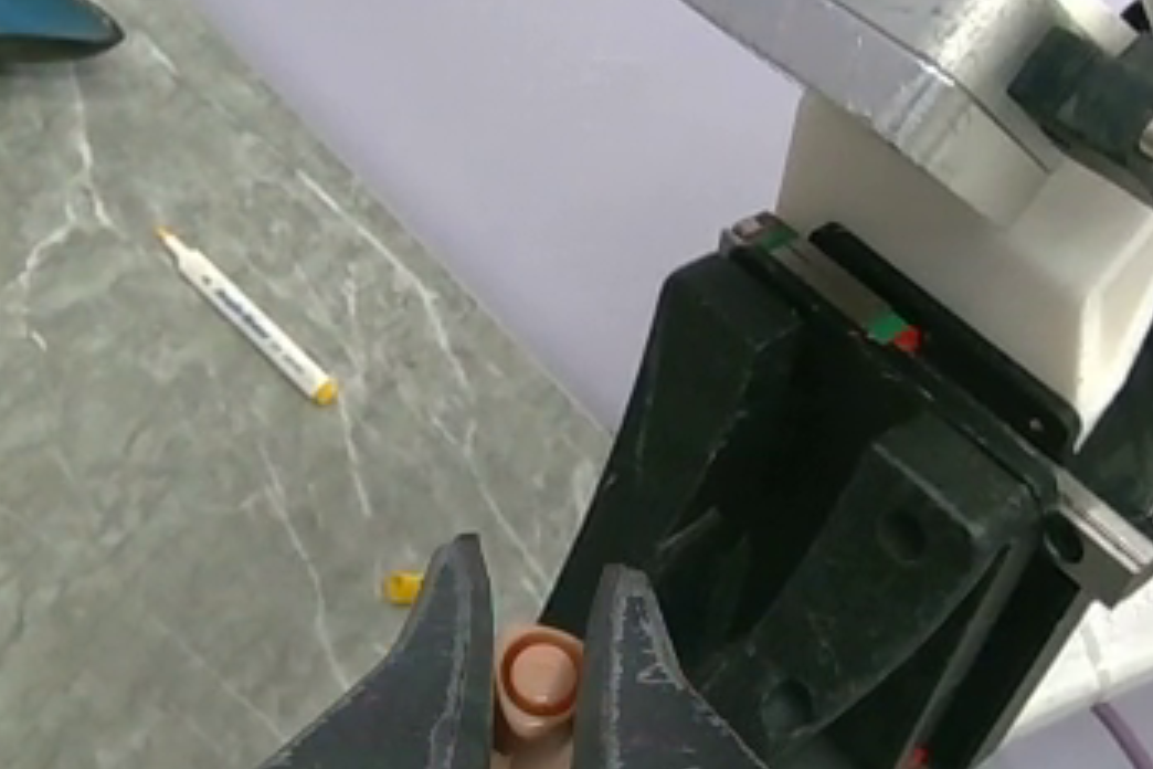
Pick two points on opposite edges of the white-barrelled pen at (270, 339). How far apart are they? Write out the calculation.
Physical span: about 11.5 cm
Endpoints: (157, 230), (333, 400)
Apparent span = sqrt((333 - 157)^2 + (400 - 230)^2) = 245 px
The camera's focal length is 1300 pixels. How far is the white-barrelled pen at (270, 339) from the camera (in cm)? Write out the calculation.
Distance = focal length * physical span / apparent span = 1300 * 11.5 / 245 = 61.0 cm
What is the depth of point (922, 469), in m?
0.17
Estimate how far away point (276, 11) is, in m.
0.78
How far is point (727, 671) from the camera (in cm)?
19.2
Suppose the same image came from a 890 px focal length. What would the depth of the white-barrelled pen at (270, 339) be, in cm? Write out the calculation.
Distance = focal length * physical span / apparent span = 890 * 11.5 / 245 = 41.8 cm
